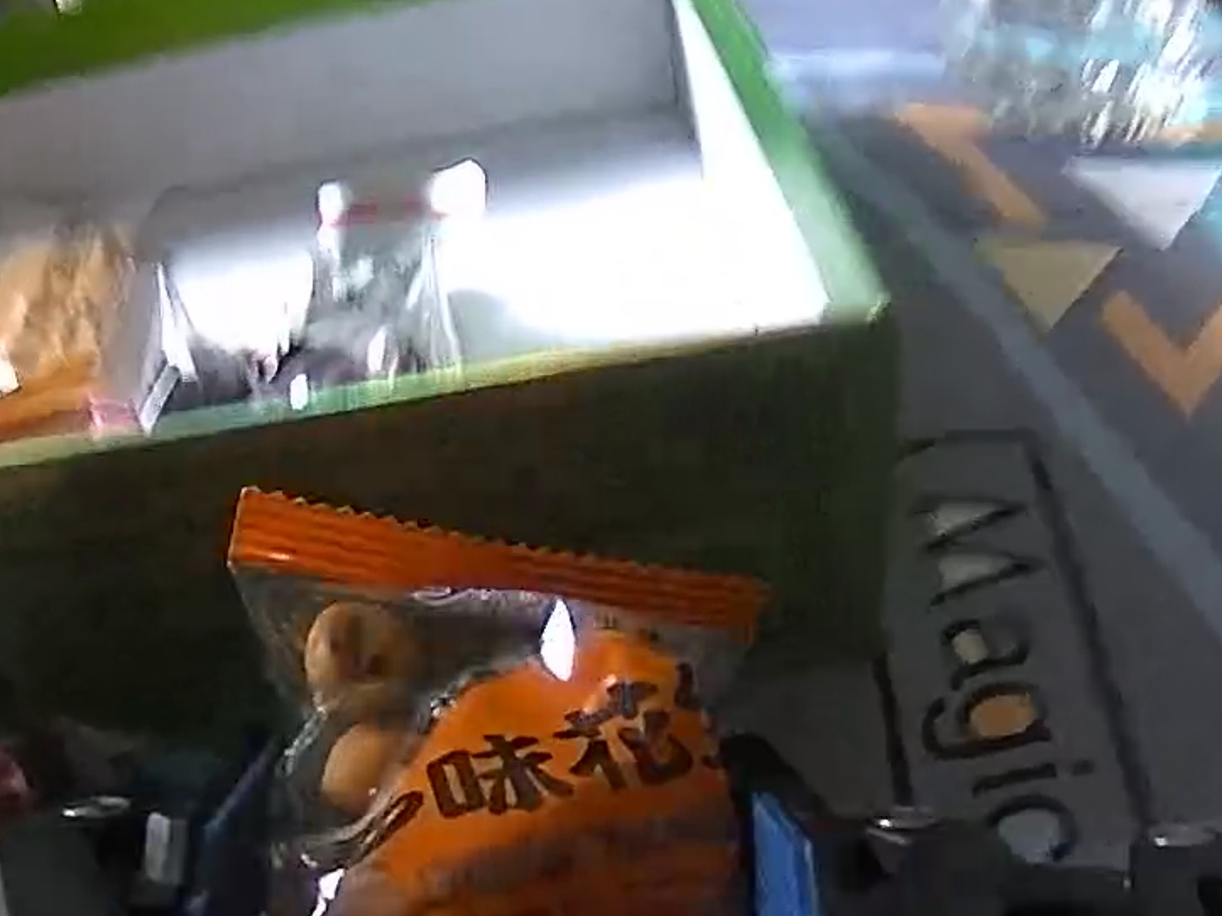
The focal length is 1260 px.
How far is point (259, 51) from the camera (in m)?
0.336
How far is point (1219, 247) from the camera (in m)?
0.264
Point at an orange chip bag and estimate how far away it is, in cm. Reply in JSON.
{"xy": [507, 896], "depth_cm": 11.5}
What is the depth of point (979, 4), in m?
0.300
